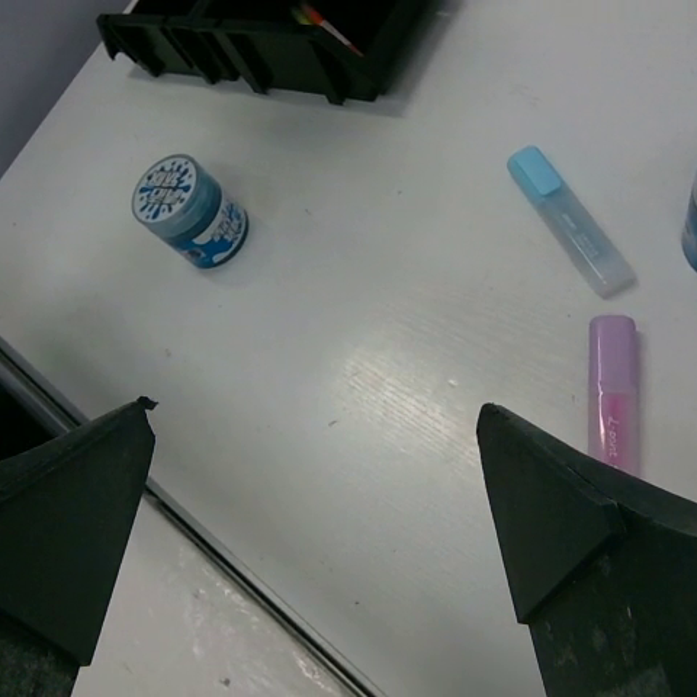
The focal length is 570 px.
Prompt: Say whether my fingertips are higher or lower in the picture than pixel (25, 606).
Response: Higher

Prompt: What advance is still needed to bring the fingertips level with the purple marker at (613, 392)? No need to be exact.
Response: 0.09 metres

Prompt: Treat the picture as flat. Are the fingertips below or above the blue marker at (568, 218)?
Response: Below

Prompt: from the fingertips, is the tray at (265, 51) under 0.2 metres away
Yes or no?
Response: No

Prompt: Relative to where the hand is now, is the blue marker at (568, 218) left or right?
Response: Right

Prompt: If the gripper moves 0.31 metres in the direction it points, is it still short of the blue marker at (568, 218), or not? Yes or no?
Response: No

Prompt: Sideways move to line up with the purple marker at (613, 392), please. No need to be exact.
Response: Right 0.15 metres

